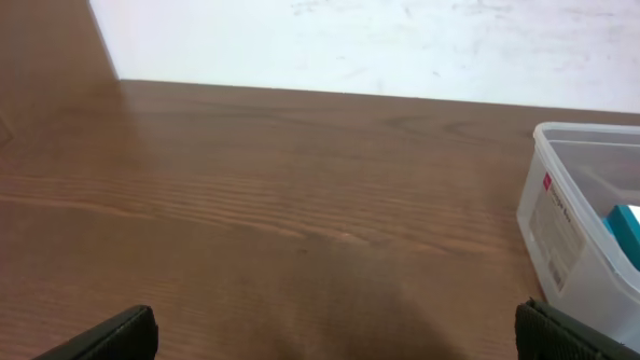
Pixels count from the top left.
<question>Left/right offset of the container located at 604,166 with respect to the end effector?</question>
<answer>Looks like 244 mm right.</answer>
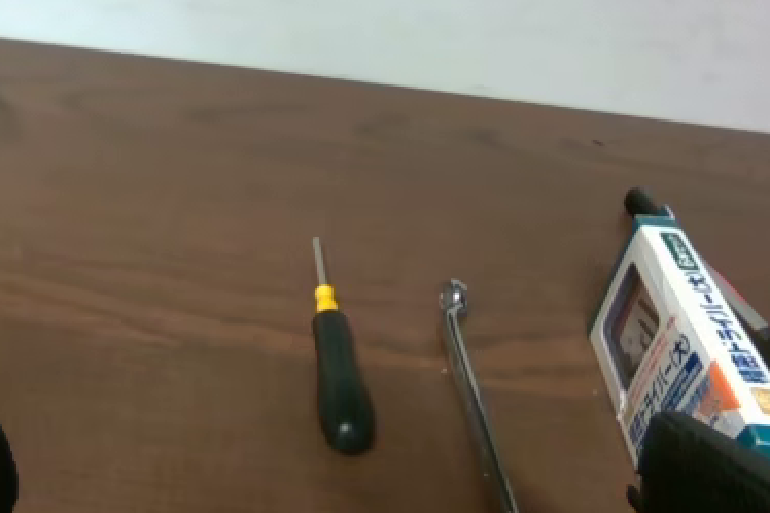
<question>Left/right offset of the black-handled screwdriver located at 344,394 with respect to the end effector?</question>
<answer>Looks like 13 mm right.</answer>
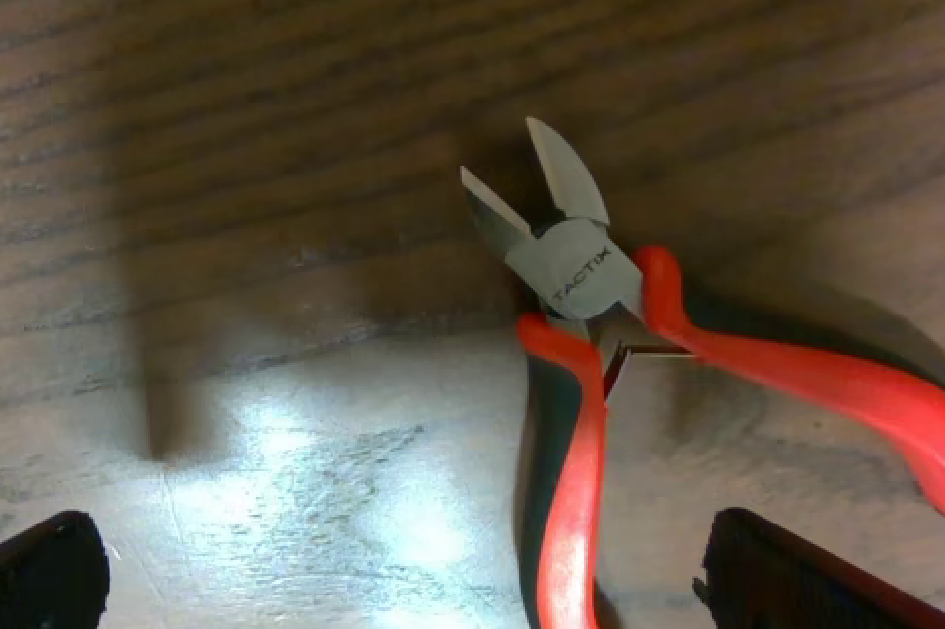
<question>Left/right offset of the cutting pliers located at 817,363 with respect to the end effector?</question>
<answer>Looks like 64 mm right.</answer>
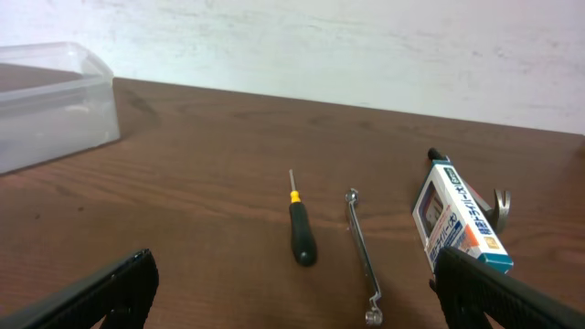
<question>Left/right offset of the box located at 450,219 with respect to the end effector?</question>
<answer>Looks like 147 mm right.</answer>
